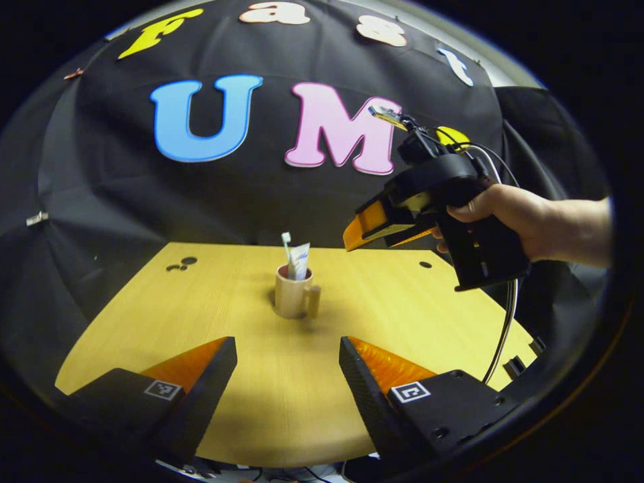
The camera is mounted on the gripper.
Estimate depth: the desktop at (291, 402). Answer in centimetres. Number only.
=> 23.7
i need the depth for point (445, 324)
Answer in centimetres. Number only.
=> 46.4
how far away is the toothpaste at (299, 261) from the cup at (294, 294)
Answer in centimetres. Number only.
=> 7.7
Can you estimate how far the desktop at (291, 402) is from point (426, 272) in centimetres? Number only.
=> 66.2
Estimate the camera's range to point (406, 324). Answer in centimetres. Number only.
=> 44.7
